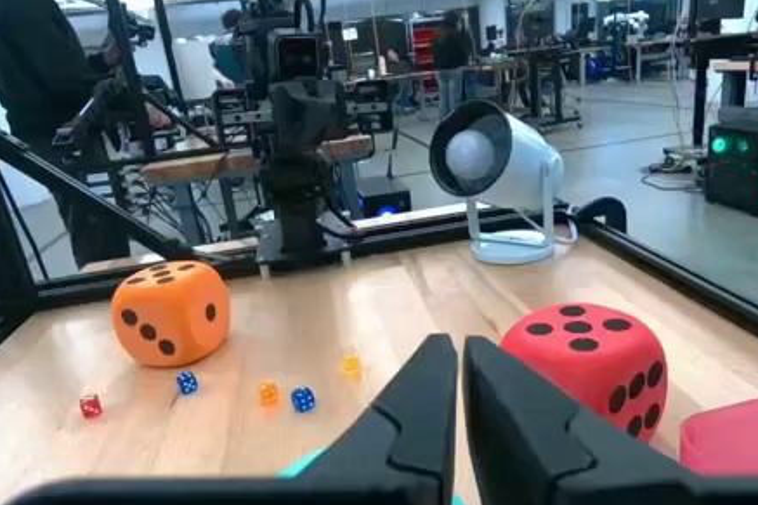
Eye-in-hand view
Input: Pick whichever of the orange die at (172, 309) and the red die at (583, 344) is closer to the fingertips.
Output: The red die
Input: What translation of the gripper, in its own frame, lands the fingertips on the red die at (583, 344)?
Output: Right 8.8 cm, down 10.0 cm and forward 19.1 cm
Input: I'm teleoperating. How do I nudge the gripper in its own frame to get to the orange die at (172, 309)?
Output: Left 22.2 cm, down 15.6 cm and forward 35.8 cm
